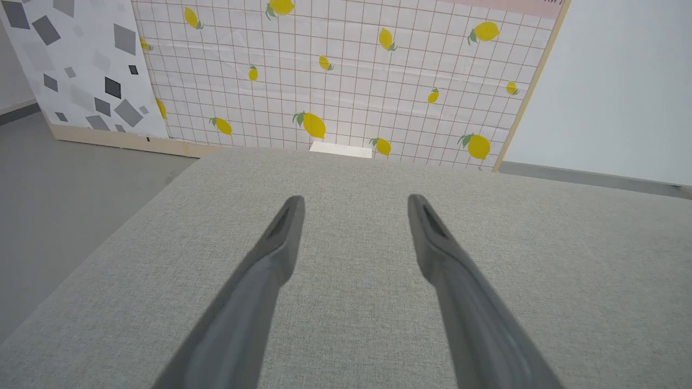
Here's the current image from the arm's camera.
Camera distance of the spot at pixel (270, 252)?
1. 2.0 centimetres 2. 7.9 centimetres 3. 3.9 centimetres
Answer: 2
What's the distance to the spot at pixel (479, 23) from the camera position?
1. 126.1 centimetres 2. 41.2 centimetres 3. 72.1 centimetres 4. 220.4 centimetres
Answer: 3
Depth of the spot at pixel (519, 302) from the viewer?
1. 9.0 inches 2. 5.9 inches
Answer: 1
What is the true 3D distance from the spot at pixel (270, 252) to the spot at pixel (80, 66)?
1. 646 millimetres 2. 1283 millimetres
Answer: 2
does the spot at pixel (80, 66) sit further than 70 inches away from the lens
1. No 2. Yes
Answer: 1
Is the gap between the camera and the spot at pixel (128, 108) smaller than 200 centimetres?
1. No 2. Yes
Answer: 2
